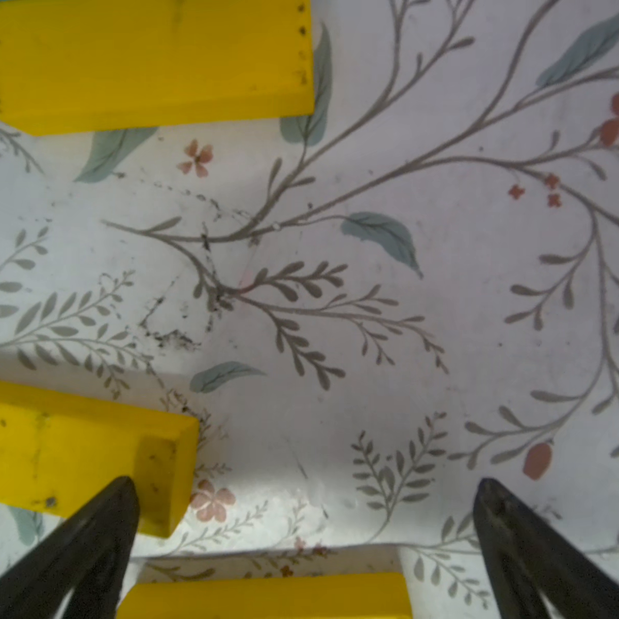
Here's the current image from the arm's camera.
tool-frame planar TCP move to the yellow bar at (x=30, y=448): left by 3 inches, up by 0 inches
